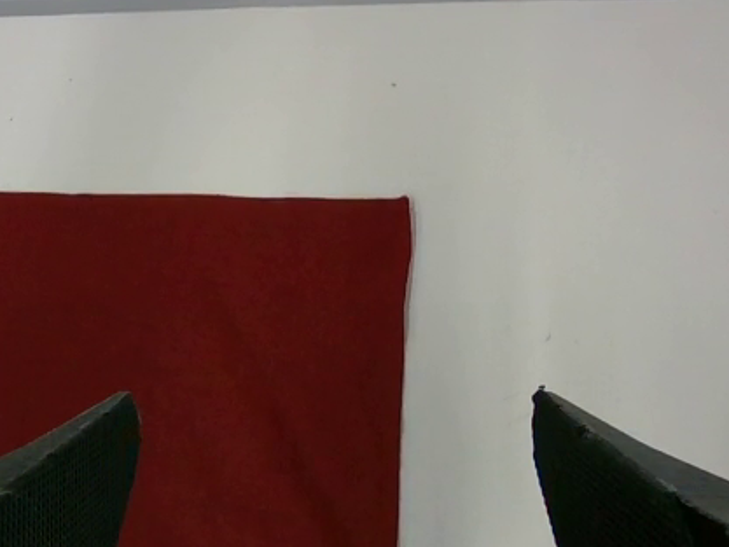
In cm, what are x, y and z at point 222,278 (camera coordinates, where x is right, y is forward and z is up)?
(-9.6, 45.9, -0.4)

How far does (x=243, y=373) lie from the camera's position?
1.418ft

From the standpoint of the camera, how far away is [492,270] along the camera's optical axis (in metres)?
0.44

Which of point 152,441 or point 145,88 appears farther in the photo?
point 145,88

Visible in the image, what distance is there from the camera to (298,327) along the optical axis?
0.44m

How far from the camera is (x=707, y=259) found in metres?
0.43

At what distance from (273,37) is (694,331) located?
0.37m

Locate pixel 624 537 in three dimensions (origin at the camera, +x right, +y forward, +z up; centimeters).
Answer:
(3.9, 10.1, -3.9)

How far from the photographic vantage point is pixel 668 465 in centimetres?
10.0

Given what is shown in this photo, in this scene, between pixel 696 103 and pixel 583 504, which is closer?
pixel 583 504

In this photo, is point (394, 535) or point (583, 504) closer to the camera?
point (583, 504)

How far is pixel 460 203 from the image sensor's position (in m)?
0.47

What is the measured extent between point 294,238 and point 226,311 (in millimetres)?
68

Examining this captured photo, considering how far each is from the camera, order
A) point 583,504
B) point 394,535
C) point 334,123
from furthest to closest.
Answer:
point 334,123
point 394,535
point 583,504

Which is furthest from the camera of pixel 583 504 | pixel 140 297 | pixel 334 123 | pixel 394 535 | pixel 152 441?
pixel 334 123

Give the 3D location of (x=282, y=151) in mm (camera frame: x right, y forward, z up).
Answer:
(-60, 498, 88)

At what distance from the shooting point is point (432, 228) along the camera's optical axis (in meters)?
0.46

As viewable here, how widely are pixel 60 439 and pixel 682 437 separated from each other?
37.0cm

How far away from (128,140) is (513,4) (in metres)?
0.31

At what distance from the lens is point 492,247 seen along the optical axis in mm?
450

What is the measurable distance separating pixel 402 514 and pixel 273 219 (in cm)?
21.3

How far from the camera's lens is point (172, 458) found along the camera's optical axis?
16.32 inches

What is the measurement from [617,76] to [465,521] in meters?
0.32
